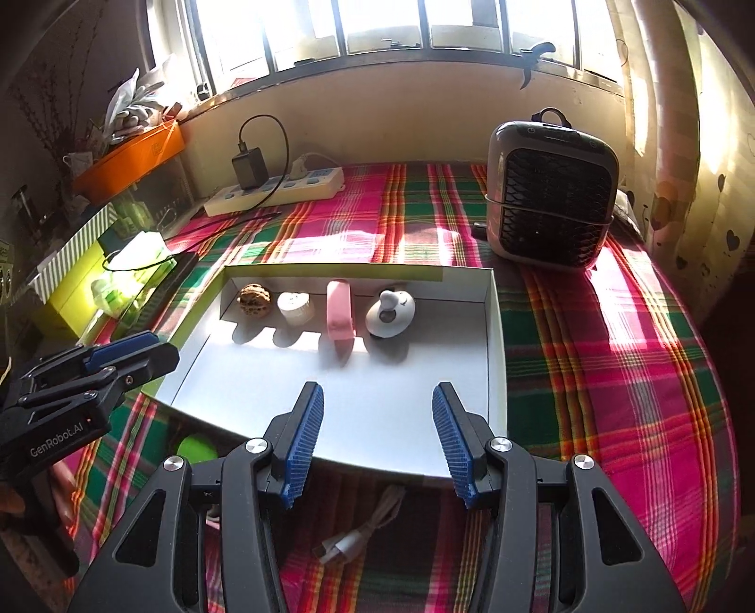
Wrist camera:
> If this photo were rotated 180 degrees, which side of the green lid would the white egg-shaped gadget be on: right or left?
left
> Would a person facing the camera need to reach to their left to get the shallow white box seen at 496,340?
yes
> If the green lid's image x-coordinate (increasing rightward) were mistakenly reported using the pink clip's, would the value be too small or too large?
too large
> Would it be correct to say the green lid sits farther from the lens than the walnut?
no
> Someone ordered these by distance from the lens, farthest first: the white egg-shaped gadget, then the green lid. Is that wrong or correct?
correct
> If the robot grabbed the white egg-shaped gadget when it meant to grab the walnut, did it err to the left or right?
right
